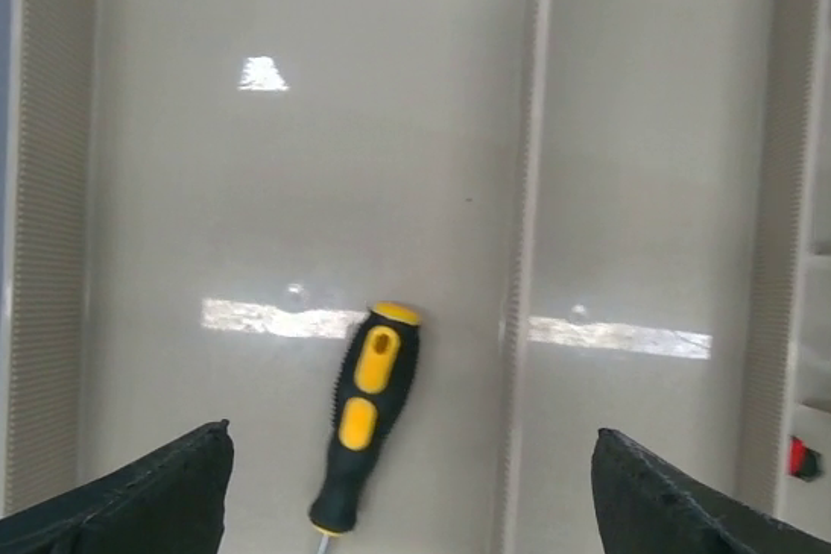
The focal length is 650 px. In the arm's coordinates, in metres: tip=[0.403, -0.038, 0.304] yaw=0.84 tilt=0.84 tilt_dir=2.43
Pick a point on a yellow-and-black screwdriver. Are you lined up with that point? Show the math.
Yellow-and-black screwdriver: pixel (377, 374)
Spot straight below the gripper: (429, 395)
Offset right in the picture: about -0.016 m
Offset up in the picture: about 0.010 m
Picture right, in the arm's axes = (cos(yaw), sin(yaw)) = (cos(0.84), sin(0.84)) = (0.667, 0.745)
Picture up, in the arm's axes = (-sin(yaw), cos(yaw)) = (-0.745, 0.667)
Move = offset right * picture right + offset up * picture up = -0.016 * (0.667, 0.745) + 0.010 * (-0.745, 0.667) = (-0.018, -0.005) m
Goal = tip + move = (0.403, -0.038) + (-0.018, -0.005) = (0.385, -0.043) m
Distance to move = sqrt((-0.018)^2 + (-0.005)^2) = 0.019 m
Lined up (within 0.02 m)? 0.019 < 0.02, so yes
